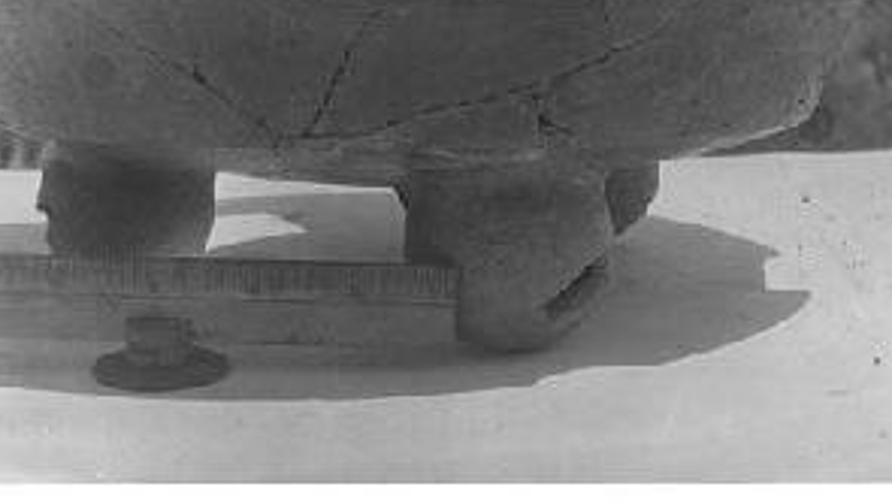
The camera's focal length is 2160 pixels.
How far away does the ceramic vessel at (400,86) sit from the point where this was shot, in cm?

53.9 centimeters

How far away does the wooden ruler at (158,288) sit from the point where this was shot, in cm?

57.8 centimeters

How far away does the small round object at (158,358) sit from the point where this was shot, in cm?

58.3 centimeters

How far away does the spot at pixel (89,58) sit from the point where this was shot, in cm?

55.5 centimeters

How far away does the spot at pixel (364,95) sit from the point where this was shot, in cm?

54.0 centimeters

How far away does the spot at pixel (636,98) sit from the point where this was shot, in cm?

55.0 centimeters

